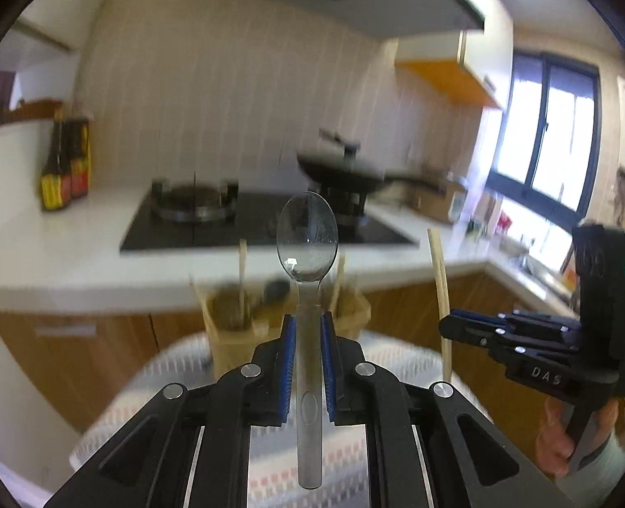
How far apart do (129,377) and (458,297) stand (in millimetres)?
1040

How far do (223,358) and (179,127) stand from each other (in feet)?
2.535

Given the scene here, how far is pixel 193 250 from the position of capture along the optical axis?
1.295 ft

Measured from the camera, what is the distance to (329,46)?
731 millimetres

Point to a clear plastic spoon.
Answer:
(307, 242)

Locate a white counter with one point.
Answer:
(64, 250)

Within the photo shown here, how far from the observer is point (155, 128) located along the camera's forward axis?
634mm

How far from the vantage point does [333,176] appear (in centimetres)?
64.4

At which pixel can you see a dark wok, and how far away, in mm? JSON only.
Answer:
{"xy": [342, 172], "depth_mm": 620}

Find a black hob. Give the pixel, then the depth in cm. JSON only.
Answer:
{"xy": [211, 230], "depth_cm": 47.4}

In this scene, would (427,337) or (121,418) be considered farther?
(427,337)

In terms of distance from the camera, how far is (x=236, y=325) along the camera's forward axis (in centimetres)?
26.4

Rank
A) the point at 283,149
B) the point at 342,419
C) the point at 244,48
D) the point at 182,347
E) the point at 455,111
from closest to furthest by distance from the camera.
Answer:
1. the point at 342,419
2. the point at 182,347
3. the point at 244,48
4. the point at 283,149
5. the point at 455,111

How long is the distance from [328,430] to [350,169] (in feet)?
1.837

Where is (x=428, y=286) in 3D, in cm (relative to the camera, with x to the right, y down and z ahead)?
(33.9, 9.4, 67.5)

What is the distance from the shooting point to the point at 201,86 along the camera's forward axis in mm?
637

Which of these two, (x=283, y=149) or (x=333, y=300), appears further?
(x=283, y=149)

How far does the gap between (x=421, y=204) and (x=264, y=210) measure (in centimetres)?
80.6

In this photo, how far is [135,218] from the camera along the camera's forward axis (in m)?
0.443

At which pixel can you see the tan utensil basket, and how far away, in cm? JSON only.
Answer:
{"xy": [244, 337], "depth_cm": 22.0}

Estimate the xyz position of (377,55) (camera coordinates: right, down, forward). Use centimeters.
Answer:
(28.4, -86.7, 82.0)

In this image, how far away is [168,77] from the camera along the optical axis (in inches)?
22.26
